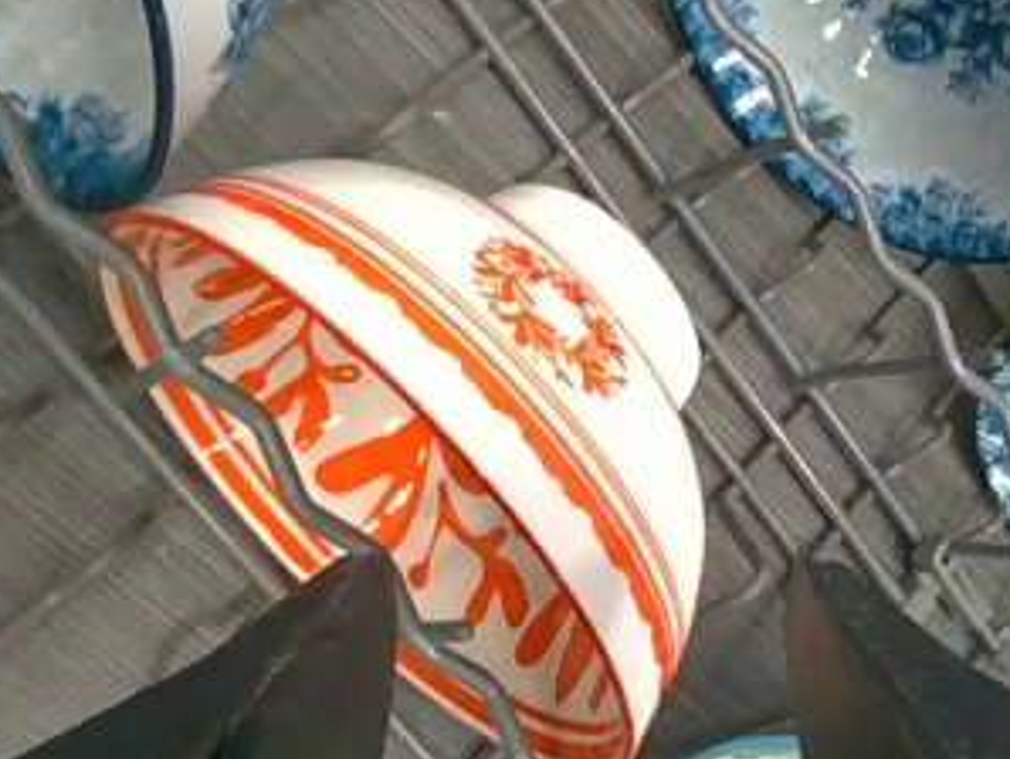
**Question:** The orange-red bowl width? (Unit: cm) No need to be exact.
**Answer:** The breadth of the orange-red bowl is about 9 cm.

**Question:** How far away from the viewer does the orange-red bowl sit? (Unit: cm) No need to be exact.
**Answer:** The distance between the lens and the orange-red bowl is 16 cm.

